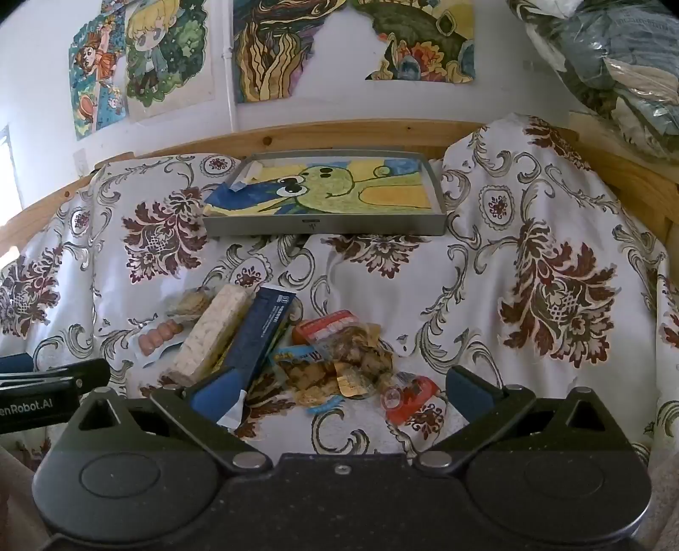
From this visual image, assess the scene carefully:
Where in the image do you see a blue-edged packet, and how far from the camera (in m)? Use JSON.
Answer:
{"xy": [297, 358], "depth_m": 0.315}

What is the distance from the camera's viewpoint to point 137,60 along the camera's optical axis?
1.669 feet

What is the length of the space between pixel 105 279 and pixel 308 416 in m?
0.346

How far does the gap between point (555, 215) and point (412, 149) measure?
0.350 metres

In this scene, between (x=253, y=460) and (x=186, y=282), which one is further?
(x=186, y=282)

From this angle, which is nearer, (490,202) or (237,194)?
(490,202)

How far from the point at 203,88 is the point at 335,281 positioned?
0.581m

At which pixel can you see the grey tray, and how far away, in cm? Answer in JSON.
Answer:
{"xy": [327, 227], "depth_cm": 42.5}

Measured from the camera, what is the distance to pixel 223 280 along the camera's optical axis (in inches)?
15.81

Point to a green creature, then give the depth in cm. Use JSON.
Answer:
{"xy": [335, 187], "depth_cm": 53.9}

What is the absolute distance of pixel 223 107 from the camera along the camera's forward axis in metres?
0.598

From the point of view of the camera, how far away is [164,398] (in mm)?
70

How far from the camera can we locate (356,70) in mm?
550

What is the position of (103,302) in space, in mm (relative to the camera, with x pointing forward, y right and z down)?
(345, -327, 12)

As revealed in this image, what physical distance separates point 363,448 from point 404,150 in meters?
0.547

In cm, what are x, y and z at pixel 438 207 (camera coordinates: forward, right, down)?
(45.1, 14.3, -12.9)

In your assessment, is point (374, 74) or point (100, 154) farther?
point (100, 154)

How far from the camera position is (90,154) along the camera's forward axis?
64.6 centimetres

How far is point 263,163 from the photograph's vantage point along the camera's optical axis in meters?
0.606

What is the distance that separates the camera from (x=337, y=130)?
56.9 centimetres

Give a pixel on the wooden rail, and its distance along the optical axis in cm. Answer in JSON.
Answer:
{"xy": [340, 132], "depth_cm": 57.0}
